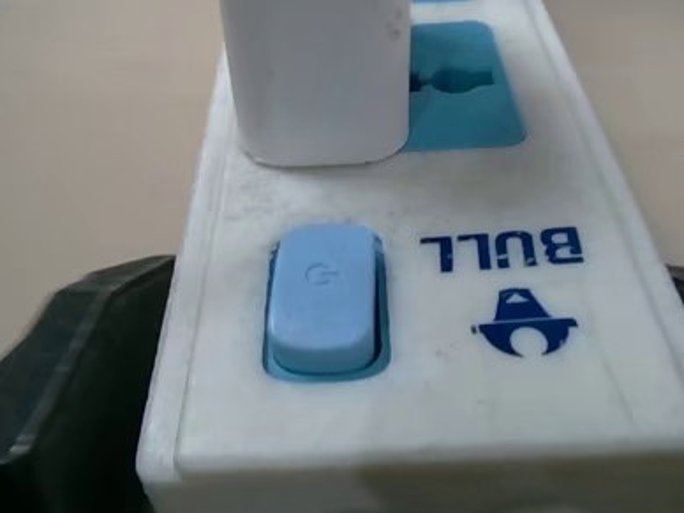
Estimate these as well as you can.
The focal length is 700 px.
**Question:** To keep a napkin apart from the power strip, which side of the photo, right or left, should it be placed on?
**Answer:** left

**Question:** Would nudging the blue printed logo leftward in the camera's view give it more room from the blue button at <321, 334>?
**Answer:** no

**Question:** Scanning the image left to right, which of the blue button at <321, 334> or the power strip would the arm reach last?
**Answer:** the power strip

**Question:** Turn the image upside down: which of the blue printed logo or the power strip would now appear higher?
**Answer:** the power strip

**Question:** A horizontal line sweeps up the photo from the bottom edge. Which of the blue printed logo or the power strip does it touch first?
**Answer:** the power strip

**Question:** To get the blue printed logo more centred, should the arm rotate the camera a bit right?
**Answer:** yes

